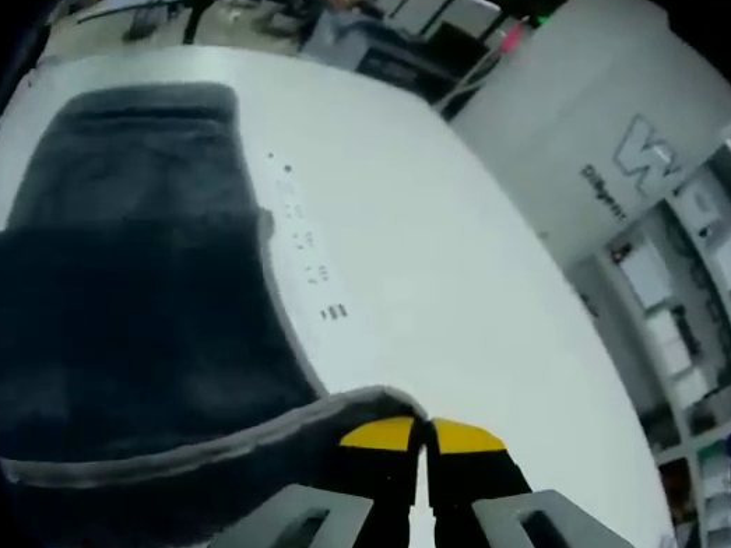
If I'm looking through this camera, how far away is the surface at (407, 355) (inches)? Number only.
10.7
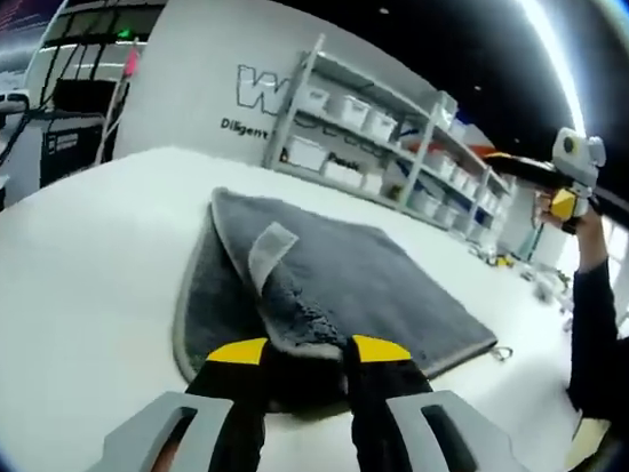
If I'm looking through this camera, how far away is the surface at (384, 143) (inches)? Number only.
87.8
